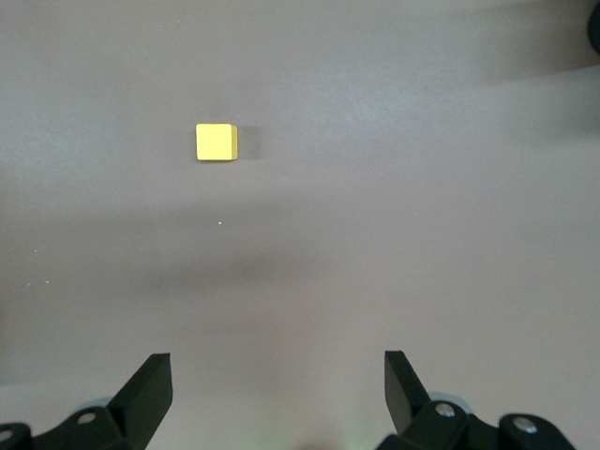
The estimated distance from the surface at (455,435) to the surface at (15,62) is seventy-one centimetres.
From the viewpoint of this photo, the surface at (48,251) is sixty centimetres away.
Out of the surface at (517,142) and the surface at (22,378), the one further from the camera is the surface at (22,378).
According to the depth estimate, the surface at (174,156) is fifty-six centimetres from the camera.
